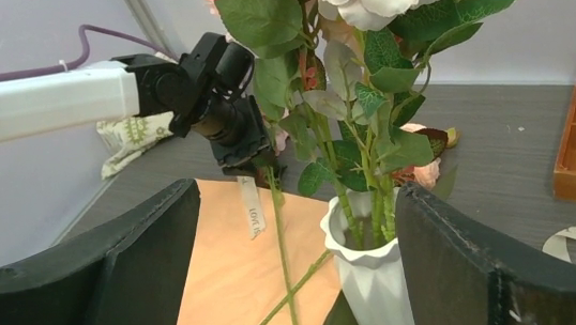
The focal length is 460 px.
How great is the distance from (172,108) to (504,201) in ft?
1.391

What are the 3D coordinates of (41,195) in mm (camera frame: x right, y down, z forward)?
(-473, 61, 906)

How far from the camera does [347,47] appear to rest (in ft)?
0.839

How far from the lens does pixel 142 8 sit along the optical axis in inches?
39.84

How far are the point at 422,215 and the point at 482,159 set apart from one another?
0.580 m

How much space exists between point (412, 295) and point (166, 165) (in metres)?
0.812

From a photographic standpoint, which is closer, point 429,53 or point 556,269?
point 556,269

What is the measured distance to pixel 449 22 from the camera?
215 mm

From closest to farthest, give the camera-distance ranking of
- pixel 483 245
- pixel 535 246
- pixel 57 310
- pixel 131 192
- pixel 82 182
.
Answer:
1. pixel 57 310
2. pixel 483 245
3. pixel 535 246
4. pixel 131 192
5. pixel 82 182

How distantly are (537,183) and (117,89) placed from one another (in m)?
0.517

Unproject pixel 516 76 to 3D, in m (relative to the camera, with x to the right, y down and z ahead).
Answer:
(0.375, -0.141, 0.737)

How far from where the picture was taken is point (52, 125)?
45.1 centimetres

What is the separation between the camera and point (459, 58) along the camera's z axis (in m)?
0.766

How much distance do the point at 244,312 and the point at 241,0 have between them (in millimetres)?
454

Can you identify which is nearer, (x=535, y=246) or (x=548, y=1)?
(x=535, y=246)

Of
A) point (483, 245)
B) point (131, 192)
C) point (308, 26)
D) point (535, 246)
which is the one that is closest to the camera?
point (483, 245)

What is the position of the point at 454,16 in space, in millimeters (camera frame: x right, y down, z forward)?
(79, -69, 213)

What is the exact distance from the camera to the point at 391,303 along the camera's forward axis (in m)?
0.339

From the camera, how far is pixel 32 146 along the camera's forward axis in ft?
2.885

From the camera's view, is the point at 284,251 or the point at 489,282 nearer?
the point at 489,282

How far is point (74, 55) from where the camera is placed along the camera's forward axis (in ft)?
3.015

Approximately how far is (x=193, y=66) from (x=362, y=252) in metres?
0.345

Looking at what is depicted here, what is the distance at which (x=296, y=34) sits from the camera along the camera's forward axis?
26.3 centimetres
